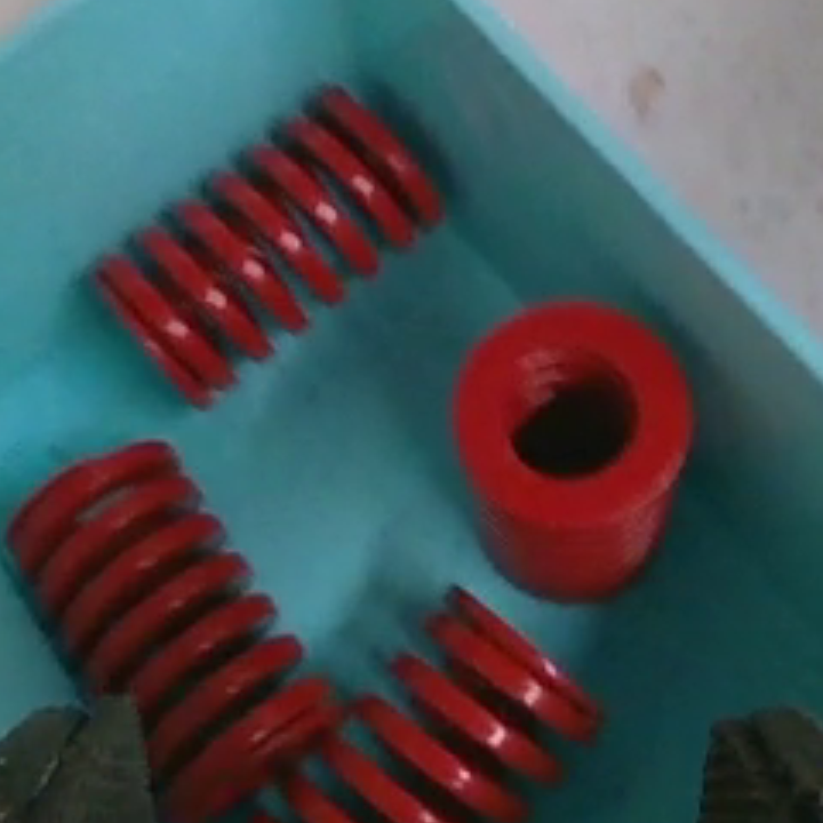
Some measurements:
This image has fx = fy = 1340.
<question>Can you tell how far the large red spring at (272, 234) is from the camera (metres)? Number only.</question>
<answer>0.208</answer>
